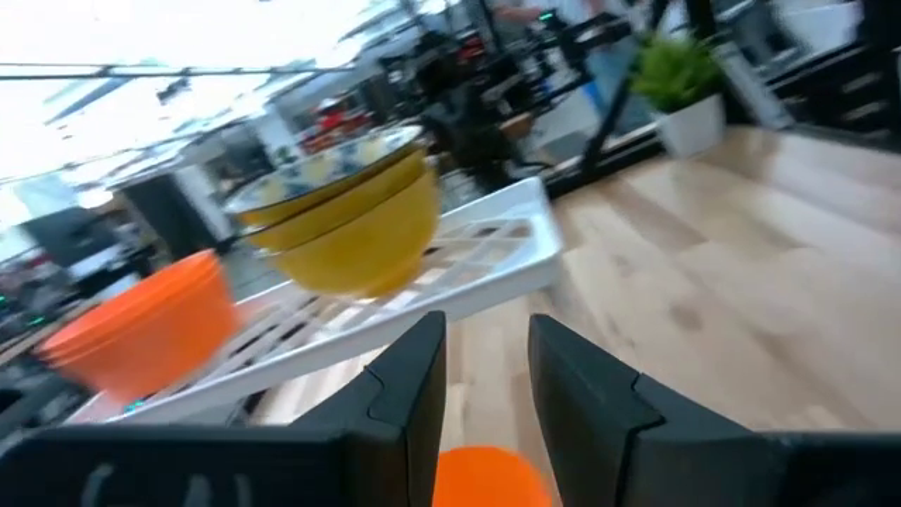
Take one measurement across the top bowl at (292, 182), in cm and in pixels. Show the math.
Physical span: about 11.3 cm
Edge pixels: (235, 214), (420, 134)
Span in pixels = sqrt((420 - 235)^2 + (214 - 134)^2) = 202 px
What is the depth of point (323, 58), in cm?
425.6
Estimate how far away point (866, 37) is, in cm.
67.3
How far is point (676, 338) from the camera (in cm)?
34.2
